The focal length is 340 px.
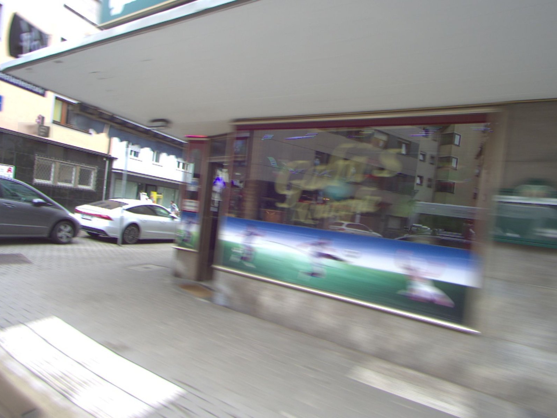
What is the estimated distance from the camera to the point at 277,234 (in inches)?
168

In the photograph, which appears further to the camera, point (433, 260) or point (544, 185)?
point (433, 260)

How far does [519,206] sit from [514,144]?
1.74 feet

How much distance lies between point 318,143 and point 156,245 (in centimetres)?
672

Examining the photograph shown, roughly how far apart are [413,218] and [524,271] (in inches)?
41.1

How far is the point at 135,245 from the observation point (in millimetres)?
10902

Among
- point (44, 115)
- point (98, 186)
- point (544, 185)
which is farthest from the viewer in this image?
point (98, 186)

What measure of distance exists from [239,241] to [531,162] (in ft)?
10.5

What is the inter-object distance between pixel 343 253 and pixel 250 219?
142 centimetres

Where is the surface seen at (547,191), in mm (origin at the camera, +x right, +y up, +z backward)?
(2192, 132, -2904)

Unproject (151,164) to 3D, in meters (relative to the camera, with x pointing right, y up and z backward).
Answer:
(-9.72, 3.23, -25.86)

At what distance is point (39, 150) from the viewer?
1809 centimetres

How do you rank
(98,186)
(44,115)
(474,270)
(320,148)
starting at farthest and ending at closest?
(98,186) > (44,115) > (320,148) > (474,270)

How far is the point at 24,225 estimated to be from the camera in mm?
7870

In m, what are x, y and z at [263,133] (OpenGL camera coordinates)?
(-0.22, 0.98, -4.71)

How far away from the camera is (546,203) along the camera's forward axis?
2.92 m

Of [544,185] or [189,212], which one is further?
[189,212]

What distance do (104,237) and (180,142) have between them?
18.7ft

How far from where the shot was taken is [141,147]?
7447 millimetres

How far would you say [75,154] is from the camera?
1998 centimetres

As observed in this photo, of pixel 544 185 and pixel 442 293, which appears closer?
pixel 544 185

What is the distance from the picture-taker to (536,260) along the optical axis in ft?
9.75

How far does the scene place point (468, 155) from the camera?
24.8 ft
